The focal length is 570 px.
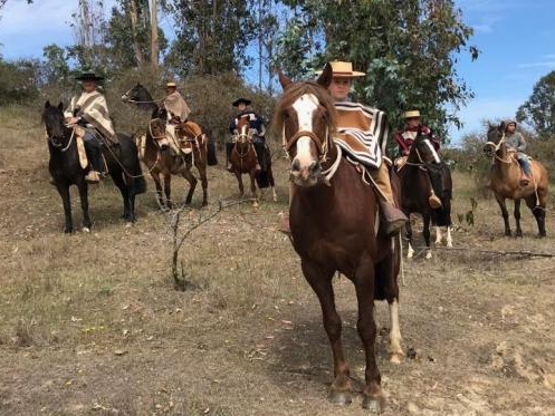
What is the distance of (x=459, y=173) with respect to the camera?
23.4 m

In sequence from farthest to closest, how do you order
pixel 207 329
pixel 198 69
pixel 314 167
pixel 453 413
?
pixel 198 69
pixel 207 329
pixel 453 413
pixel 314 167

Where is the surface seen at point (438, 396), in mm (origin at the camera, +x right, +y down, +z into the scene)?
(1310, 1537, 4606)

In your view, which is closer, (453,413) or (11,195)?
(453,413)

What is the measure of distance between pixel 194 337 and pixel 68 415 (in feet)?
5.61

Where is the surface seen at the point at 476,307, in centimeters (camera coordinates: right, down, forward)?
(253, 127, 719)

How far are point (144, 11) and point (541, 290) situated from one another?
79.0ft

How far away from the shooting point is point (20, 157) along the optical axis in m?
16.4

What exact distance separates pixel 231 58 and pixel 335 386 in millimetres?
23848

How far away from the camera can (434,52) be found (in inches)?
447

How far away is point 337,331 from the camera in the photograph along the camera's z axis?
14.5ft

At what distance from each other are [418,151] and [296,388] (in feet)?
21.0

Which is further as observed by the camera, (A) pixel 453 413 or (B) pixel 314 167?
(A) pixel 453 413

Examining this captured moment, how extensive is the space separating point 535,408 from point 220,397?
2.55m

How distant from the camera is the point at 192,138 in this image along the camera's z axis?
12707 mm

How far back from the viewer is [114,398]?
4.29m

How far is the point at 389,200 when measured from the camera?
4.61 meters

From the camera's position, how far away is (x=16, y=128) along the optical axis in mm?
21221

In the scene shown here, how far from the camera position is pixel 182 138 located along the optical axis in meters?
12.4

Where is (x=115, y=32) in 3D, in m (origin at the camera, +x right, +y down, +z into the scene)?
(-8.30, -9.01, 29.94)

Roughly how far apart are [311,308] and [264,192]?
8.87 m

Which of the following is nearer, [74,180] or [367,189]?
[367,189]

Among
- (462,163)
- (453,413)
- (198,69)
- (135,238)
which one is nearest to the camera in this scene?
(453,413)
